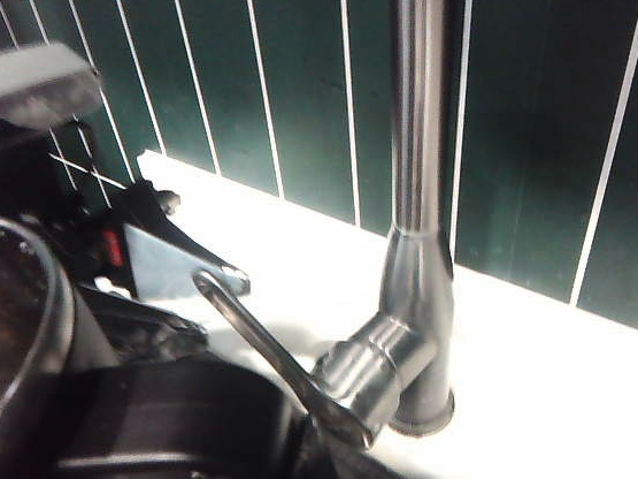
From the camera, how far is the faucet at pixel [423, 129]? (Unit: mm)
About 206mm from the camera.
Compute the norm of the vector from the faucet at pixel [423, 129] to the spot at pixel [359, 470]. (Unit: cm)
approx 19.4cm
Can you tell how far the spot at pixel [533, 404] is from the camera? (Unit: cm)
It's roughly 32.1cm from the lens.
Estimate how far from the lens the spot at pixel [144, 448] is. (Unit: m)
Close to 0.082m.
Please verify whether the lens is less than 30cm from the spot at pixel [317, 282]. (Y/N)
N
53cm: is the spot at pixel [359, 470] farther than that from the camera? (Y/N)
N
